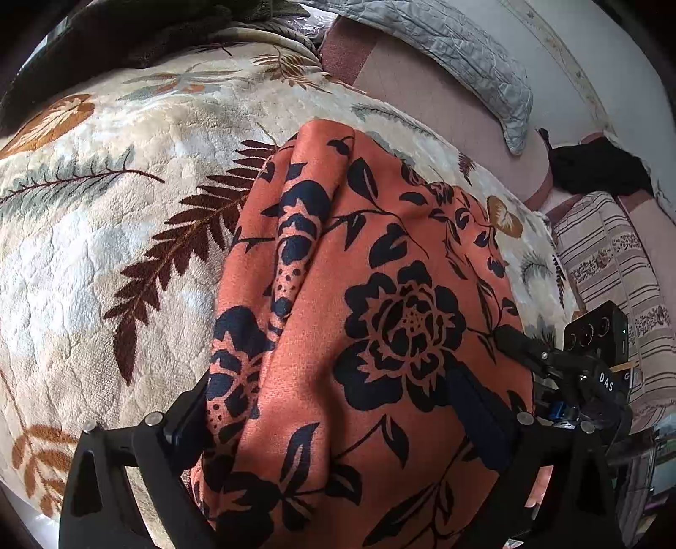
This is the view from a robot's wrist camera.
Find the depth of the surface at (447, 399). Roughly 10.4 centimetres.
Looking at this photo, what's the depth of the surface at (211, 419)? The surface at (211, 419) sits about 7.7 centimetres away.
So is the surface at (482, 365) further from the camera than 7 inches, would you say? nope
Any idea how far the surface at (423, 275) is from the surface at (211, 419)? I get 11.1 centimetres.
